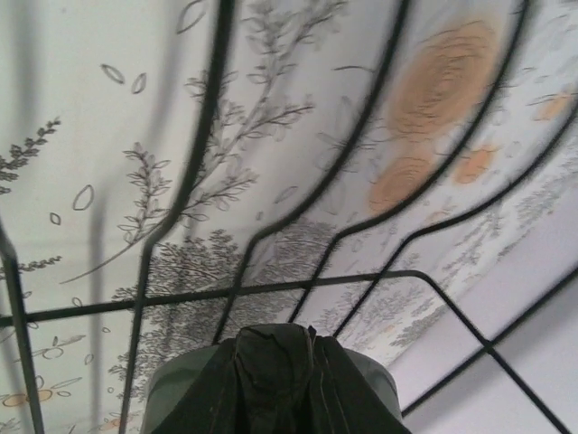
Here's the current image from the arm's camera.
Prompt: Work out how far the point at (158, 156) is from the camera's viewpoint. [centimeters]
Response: about 9.6 centimeters

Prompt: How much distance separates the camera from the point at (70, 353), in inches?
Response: about 5.4 inches

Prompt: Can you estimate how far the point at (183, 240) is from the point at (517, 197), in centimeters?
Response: about 17.7 centimeters

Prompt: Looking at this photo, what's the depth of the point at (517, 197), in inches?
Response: about 8.2 inches

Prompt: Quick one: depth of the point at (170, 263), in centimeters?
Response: about 12.7 centimeters

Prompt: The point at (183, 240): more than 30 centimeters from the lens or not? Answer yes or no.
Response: no

